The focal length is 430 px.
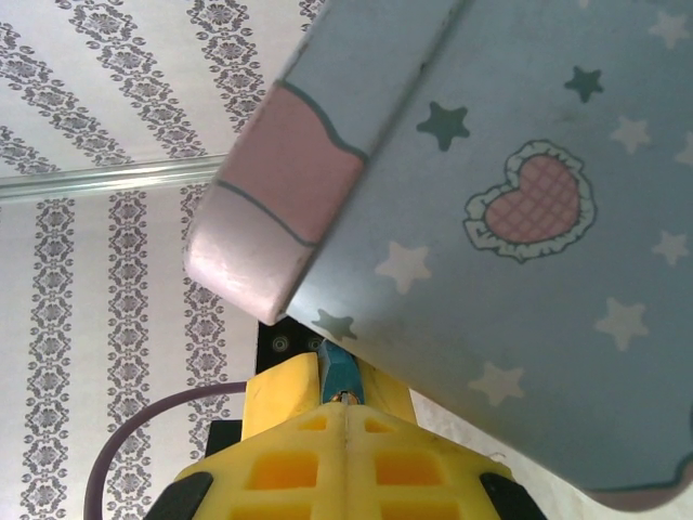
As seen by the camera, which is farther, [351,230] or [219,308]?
[219,308]

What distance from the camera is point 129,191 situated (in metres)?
0.815

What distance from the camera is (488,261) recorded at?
6.7 cm

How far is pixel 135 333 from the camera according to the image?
751mm

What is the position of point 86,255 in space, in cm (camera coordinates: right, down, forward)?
(-48.2, -1.8, 78.1)

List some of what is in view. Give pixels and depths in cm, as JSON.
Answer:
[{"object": "tin box", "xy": [520, 217], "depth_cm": 6.6}, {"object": "padlock", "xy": [341, 374], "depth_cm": 11.5}]

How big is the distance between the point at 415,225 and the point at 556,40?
0.118 feet

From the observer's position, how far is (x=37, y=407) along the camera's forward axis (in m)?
0.714

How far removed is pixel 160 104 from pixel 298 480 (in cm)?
70.0

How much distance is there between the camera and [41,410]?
0.714 m

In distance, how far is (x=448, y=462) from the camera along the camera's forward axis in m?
0.067

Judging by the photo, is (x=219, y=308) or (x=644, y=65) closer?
(x=644, y=65)

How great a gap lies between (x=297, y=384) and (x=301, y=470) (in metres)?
0.050

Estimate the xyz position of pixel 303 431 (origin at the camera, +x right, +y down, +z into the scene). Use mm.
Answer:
(-8, 30, 77)

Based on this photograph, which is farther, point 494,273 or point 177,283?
point 177,283

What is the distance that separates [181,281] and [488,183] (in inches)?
30.81

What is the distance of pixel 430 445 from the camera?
7.1 cm

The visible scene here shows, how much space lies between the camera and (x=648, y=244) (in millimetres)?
66
